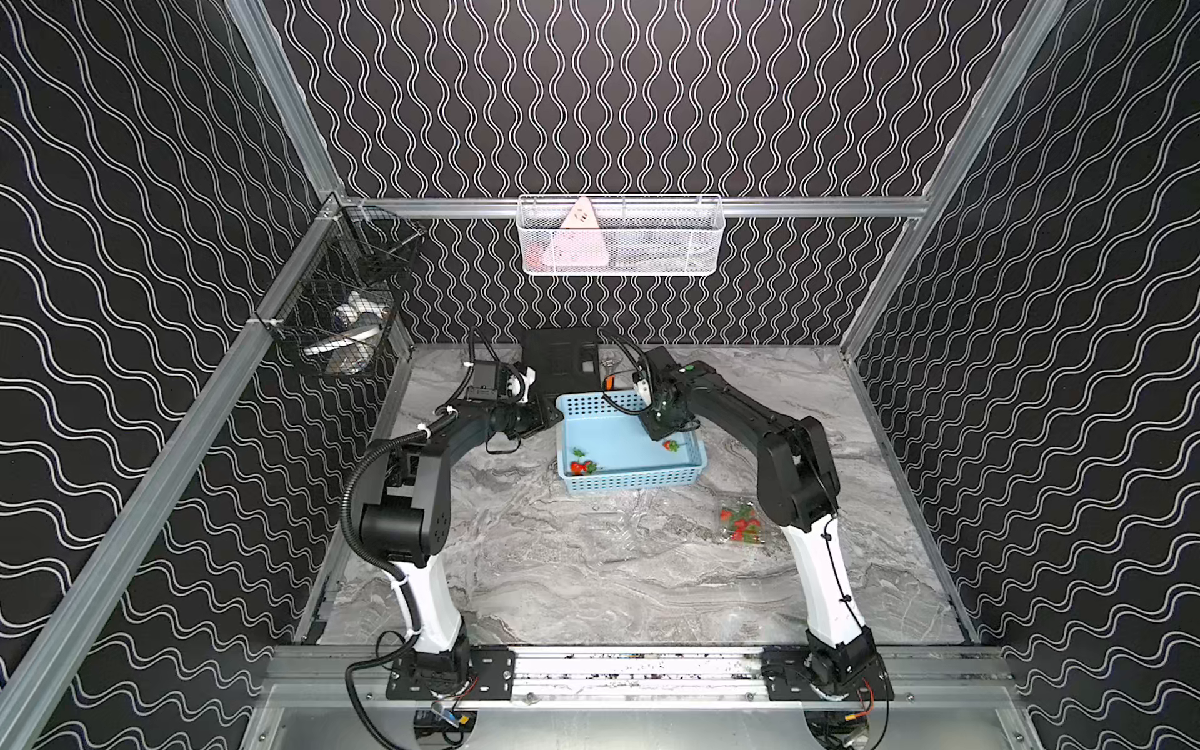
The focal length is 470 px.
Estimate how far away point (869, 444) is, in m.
1.043
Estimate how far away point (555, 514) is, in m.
0.936
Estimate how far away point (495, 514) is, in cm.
93.8
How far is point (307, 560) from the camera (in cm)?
87.5
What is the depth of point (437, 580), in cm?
59.1
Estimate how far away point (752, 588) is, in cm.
84.8
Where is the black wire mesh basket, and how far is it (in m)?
(335, 317), 0.851 m
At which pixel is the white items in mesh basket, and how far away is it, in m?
(356, 324), 0.866 m
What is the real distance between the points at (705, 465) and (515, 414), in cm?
38.0
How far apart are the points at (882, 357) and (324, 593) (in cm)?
131.2
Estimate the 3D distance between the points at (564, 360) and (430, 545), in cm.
67.0
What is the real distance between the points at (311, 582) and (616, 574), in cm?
57.9
